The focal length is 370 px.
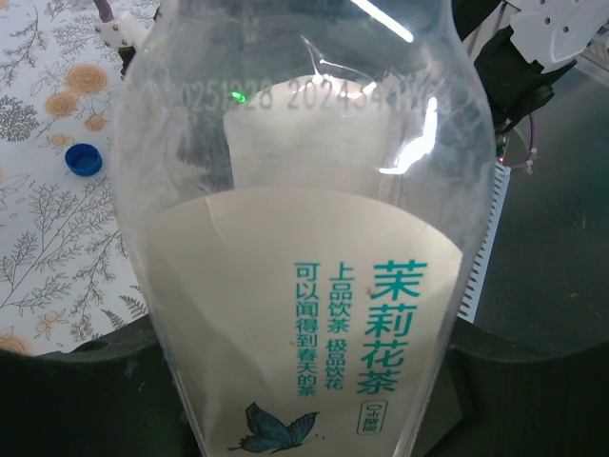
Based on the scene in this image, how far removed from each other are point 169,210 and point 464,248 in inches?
1.92

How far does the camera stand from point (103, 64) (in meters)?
0.41

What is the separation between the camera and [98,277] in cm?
33.8

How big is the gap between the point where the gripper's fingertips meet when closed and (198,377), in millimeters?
82

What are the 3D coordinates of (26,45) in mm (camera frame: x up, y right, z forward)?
(199, -297, 399)

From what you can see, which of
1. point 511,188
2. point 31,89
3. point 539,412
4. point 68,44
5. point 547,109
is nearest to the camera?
point 539,412

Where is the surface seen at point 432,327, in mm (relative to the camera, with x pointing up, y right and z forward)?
(-18, 23, 66)

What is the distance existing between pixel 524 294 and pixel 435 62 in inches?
18.53

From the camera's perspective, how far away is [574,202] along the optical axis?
0.52 metres

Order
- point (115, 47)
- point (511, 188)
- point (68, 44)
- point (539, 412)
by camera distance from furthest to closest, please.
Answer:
point (511, 188)
point (68, 44)
point (115, 47)
point (539, 412)

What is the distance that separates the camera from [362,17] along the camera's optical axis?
2.30 inches

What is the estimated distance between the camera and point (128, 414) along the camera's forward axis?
0.208 feet

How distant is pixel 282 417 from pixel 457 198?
51 mm

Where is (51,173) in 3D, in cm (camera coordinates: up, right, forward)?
(5.4, -24.2, 35.9)

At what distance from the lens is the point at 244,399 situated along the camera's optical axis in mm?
69

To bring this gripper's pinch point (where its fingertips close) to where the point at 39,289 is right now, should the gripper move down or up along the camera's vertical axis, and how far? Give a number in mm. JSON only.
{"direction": "down", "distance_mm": 34}

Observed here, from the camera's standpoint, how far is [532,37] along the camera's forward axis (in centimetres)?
35.7

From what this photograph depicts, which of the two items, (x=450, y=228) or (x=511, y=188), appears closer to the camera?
(x=450, y=228)

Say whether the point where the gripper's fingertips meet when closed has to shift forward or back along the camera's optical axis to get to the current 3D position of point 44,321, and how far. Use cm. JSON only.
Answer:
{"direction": "forward", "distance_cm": 16.6}

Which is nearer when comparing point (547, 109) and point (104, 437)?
point (104, 437)

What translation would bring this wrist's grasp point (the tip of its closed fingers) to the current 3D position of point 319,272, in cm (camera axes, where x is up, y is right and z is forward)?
(1.2, 0.2, -9.3)

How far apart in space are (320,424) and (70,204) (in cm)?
36.5

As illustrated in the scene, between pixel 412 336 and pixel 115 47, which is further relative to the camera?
pixel 115 47

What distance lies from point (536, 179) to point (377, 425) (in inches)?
21.85

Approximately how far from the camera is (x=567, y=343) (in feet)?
1.44

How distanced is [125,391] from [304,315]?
32 millimetres

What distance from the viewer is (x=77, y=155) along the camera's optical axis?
1.192ft
